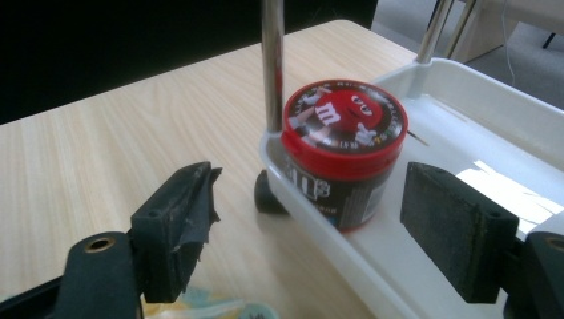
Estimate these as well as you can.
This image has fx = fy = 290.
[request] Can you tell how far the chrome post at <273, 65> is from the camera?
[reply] In this image, the depth of the chrome post at <273, 65> is roughly 6.4 in.
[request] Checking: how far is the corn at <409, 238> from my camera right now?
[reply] I don't see the corn anywhere in the frame.
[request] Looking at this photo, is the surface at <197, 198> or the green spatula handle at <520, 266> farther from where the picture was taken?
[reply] I don't see any green spatula handle in this image.
